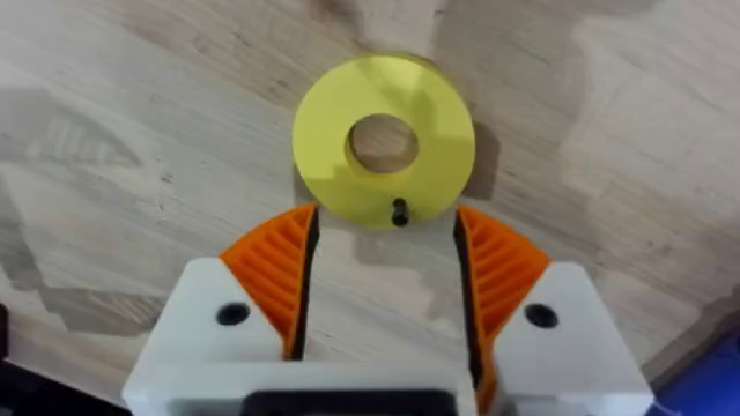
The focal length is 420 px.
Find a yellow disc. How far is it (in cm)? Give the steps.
Pixel: (391, 84)
Opposite edges: (295, 158), (471, 122)
Apparent size = √((471 - 295)² + (158 - 122)²) = 180 px
Physical size ≈ 8.8 cm
Distance from the camera = focal length · physical size / apparent size = 420 · 8.8 / 180 = 20.5 cm
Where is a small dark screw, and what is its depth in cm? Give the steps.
Pixel: (399, 218)
Opposite edges: (400, 198), (400, 227)
Apparent size = 227 - 198 = 29 px
Physical size ≈ 1.5 cm
Distance from the camera = focal length · physical size / apparent size = 420 · 1.5 / 29 = 21.7 cm
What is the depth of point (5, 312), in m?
0.318
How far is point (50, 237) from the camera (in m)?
0.280
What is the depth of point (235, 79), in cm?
21.6
